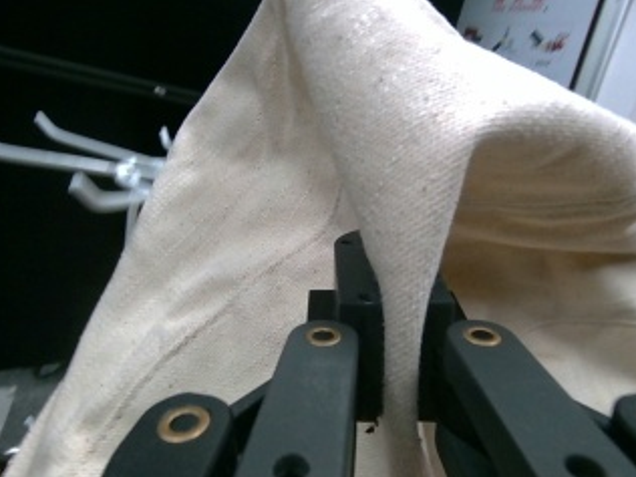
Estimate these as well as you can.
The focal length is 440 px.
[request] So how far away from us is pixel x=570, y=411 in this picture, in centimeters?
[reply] 5.4 cm
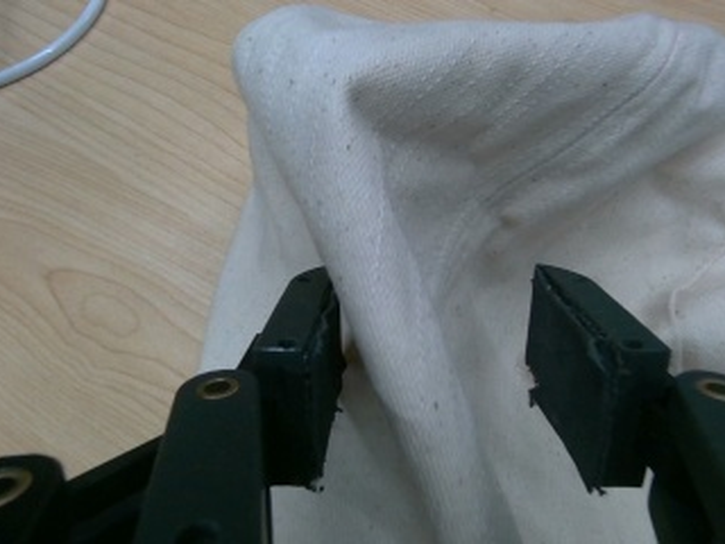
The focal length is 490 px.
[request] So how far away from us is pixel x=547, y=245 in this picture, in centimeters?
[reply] 15.9 cm
